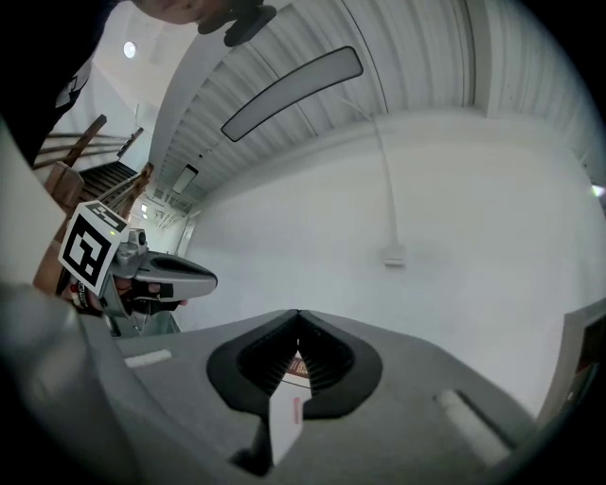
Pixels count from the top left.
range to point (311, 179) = 101.6 cm
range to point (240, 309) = 96.3 cm
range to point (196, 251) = 182.4 cm
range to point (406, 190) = 61.8 cm
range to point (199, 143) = 141.5 cm
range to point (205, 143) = 142.2 cm
